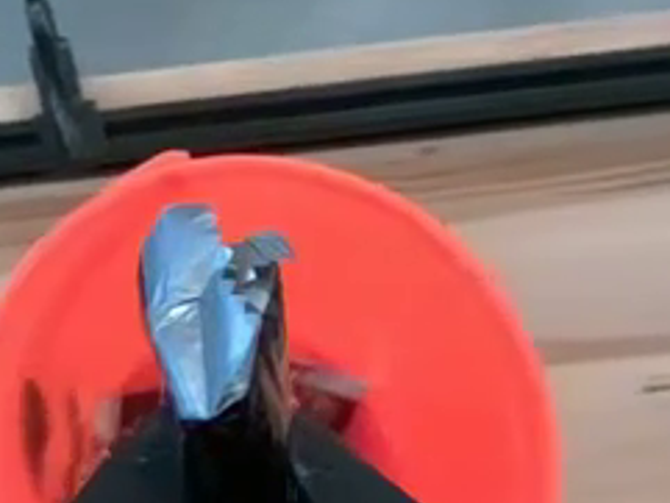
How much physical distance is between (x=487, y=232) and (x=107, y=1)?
115.6 centimetres

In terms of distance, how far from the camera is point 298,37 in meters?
1.388

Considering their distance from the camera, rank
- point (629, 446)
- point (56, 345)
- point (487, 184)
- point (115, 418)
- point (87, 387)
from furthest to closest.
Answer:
point (487, 184) > point (629, 446) > point (115, 418) > point (87, 387) > point (56, 345)

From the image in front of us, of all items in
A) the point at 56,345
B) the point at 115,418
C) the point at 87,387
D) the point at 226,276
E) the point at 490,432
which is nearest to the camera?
the point at 226,276

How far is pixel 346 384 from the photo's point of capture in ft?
0.858

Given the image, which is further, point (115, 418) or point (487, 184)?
point (487, 184)

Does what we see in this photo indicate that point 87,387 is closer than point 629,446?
Yes

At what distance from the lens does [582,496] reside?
338mm

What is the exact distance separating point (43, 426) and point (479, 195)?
19.4 centimetres

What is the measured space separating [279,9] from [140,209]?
1.209 m

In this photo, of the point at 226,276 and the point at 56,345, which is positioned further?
the point at 56,345

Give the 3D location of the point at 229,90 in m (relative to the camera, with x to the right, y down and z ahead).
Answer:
(-0.044, -0.065, 0.368)

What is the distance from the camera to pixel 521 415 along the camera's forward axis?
23.0 centimetres

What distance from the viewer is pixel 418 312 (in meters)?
0.248

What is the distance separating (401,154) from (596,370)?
0.109 metres

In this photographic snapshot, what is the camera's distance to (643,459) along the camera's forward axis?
0.344m

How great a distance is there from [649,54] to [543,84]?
41 mm

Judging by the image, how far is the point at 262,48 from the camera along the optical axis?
137.2 cm

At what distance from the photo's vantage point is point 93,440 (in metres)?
0.300

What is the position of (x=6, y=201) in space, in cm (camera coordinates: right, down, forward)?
(-13.2, -2.1, 34.6)

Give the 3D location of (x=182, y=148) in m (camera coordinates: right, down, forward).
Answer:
(-0.062, -0.041, 0.359)

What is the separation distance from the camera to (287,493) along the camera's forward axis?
3.22 inches

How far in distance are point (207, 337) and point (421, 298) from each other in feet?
0.549
